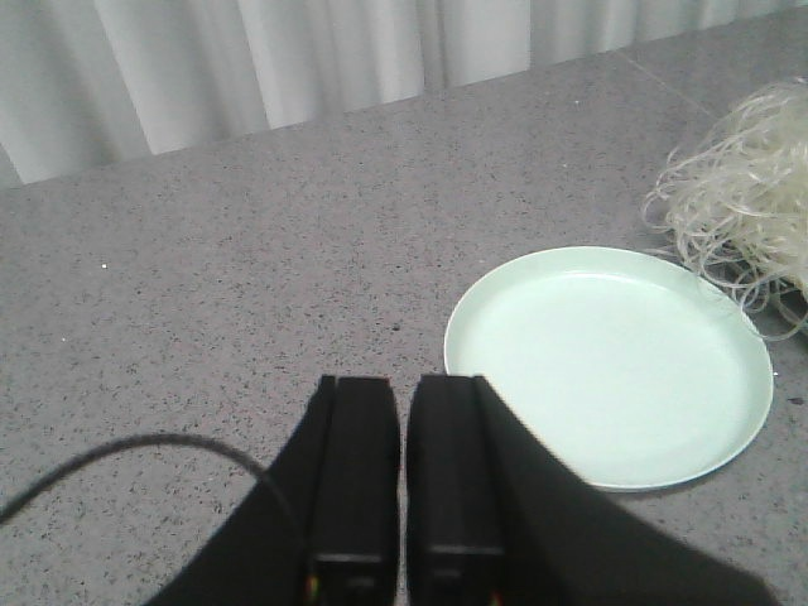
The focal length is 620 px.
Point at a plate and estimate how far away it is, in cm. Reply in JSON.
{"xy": [629, 365], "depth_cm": 38.0}
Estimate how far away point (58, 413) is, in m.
0.41
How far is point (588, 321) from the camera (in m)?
0.41
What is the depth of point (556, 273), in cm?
44.1
